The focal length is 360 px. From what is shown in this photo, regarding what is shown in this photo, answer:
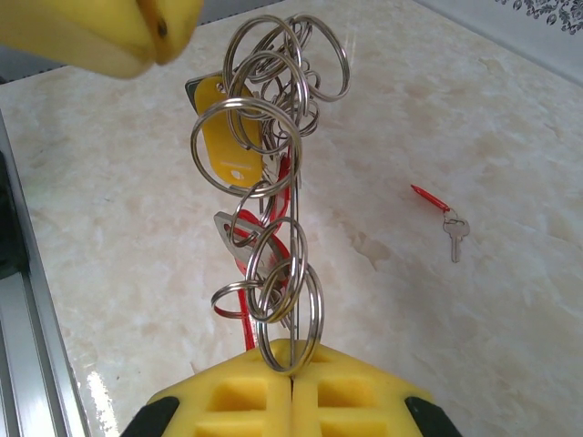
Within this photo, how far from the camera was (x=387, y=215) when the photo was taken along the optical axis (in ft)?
1.233

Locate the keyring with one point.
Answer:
(296,149)

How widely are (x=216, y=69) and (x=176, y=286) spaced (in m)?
0.360

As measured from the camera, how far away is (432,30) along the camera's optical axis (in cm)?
60.4

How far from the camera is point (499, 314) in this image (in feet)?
1.022

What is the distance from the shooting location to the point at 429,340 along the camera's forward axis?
299 mm

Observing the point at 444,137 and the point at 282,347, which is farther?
the point at 444,137

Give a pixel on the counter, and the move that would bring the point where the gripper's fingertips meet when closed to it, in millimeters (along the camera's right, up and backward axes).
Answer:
(510, 319), offset (190, -49, -216)

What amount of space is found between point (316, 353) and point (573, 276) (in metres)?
0.361

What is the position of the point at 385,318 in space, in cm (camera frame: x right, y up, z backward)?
(8.2, -8.3, -31.1)

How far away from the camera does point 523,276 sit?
1.092 ft

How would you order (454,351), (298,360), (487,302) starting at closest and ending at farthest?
(298,360) → (454,351) → (487,302)

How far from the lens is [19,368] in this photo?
0.289 meters

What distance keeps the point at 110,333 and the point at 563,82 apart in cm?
65.6

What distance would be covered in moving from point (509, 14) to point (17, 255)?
2.485ft

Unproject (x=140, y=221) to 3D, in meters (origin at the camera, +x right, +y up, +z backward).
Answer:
(-0.158, 0.001, -0.373)

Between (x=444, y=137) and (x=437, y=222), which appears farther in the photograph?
(x=444, y=137)

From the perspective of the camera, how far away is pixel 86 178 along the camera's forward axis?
0.410 m

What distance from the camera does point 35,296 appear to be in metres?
0.326

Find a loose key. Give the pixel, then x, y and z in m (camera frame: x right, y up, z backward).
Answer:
(455, 232), at (0.166, -0.010, -0.362)
